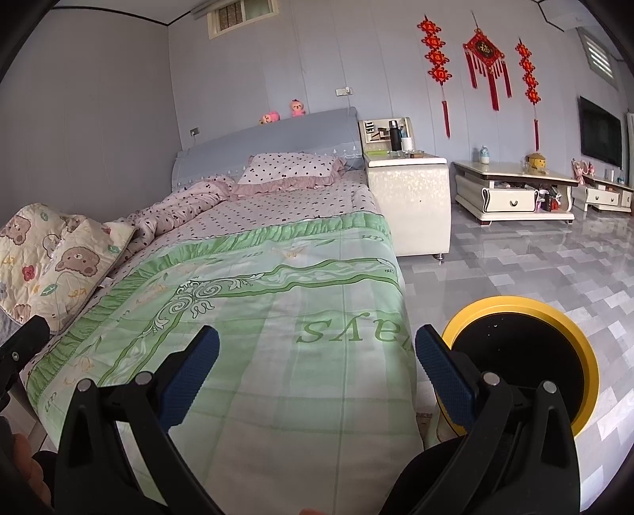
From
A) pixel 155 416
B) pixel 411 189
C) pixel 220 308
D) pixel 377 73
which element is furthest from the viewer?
pixel 377 73

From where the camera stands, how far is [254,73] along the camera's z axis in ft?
6.345

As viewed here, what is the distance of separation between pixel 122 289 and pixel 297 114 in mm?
2102

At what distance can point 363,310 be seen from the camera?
398mm

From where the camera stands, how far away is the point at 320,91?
197.3cm

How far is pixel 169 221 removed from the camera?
128.5 cm

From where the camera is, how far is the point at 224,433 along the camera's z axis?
225 millimetres

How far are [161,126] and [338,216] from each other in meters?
2.516

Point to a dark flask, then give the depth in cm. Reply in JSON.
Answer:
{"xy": [395, 135], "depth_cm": 170.0}

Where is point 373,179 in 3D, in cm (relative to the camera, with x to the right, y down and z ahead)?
(29.4, -41.2, 121.9)

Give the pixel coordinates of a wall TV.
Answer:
[600,135]

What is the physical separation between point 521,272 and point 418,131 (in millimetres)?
1632

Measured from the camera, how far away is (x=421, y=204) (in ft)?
3.991

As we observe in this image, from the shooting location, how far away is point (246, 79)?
1.976m

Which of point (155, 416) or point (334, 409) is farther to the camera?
point (334, 409)

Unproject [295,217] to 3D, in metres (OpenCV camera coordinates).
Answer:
(-0.096, -0.170, 1.021)

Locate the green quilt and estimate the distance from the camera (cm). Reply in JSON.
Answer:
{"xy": [277, 337], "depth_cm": 38.0}

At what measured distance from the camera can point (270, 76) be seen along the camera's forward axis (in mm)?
1942

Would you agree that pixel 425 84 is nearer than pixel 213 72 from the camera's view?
Yes

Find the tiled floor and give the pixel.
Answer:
[535,262]

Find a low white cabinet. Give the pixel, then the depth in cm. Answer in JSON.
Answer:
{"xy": [511, 194], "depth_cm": 148.0}

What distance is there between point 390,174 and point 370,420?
119.6 centimetres
